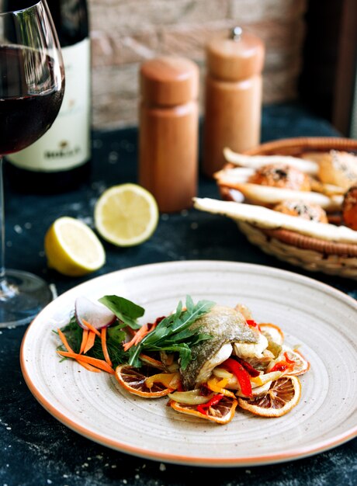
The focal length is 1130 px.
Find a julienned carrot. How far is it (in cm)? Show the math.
Pixel: (88, 360)
Endpoints: (57, 351), (114, 371)
Apparent size = sqrt((114 - 57)**2 + (371 - 351)**2) = 60 px
Physical size ~ 4.6 cm
Depth = focal length * physical size / apparent size = 1130 * 4.6 / 60 = 86.6 cm
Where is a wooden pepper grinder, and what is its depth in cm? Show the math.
Pixel: (168, 131)
Endpoints: (168, 57), (170, 210)
Apparent size = sqrt((170 - 168)**2 + (210 - 57)**2) = 153 px
Physical size ~ 15.4 cm
Depth = focal length * physical size / apparent size = 1130 * 15.4 / 153 = 113.7 cm
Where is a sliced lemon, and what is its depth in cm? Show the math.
Pixel: (126, 215)
Endpoints: (95, 221), (157, 208)
Apparent size = sqrt((157 - 95)**2 + (221 - 208)**2) = 63 px
Physical size ~ 6.2 cm
Depth = focal length * physical size / apparent size = 1130 * 6.2 / 63 = 111.2 cm
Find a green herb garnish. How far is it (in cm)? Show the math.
Pixel: (175, 333)
Endpoints: (129, 364), (213, 304)
Apparent size = sqrt((213 - 129)**2 + (364 - 304)**2) = 103 px
Physical size ~ 7.7 cm
Depth = focal length * physical size / apparent size = 1130 * 7.7 / 103 = 84.5 cm
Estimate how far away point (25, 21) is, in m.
0.88
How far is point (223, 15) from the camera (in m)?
1.41
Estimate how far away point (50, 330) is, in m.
0.89
